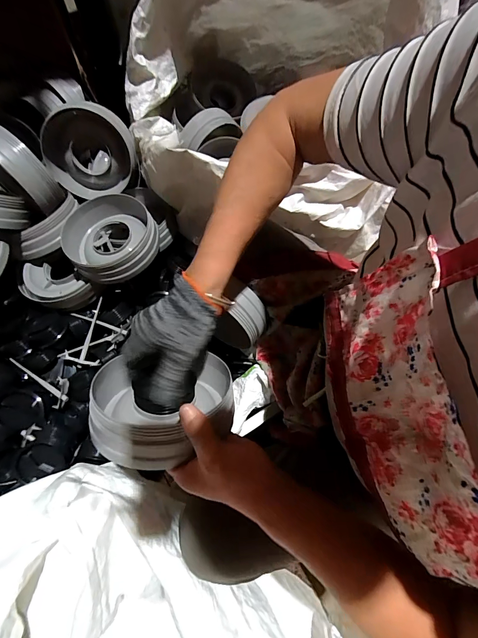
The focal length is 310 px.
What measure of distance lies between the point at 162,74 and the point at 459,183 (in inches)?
28.15

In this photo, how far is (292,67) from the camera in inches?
33.78

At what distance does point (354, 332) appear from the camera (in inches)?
10.90

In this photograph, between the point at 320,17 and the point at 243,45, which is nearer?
the point at 320,17

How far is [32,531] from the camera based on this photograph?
1.221ft

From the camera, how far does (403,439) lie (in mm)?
241

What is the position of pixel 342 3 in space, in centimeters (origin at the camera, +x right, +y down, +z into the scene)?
(21.0, -63.7, 62.6)

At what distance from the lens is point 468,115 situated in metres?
0.18

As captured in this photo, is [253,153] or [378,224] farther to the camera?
[378,224]

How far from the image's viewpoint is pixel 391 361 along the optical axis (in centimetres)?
24.5

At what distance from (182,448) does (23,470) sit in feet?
1.06

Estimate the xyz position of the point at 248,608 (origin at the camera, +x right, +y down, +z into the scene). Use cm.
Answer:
(1.3, 38.4, 41.1)

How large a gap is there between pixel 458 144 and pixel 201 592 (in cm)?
50.4

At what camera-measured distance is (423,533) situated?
0.23 metres

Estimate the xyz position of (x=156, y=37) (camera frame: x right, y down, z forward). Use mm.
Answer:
(-175, -594, 655)

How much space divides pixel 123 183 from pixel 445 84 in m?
0.61

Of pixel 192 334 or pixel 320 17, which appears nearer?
pixel 192 334

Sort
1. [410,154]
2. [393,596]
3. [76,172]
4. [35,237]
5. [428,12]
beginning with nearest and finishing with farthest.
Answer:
[410,154], [393,596], [428,12], [35,237], [76,172]

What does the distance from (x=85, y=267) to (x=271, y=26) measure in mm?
701

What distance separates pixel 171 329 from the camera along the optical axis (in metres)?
0.30

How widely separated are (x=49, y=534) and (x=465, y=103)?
554 mm

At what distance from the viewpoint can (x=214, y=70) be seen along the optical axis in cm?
75.0

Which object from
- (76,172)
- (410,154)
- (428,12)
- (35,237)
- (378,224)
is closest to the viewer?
(410,154)
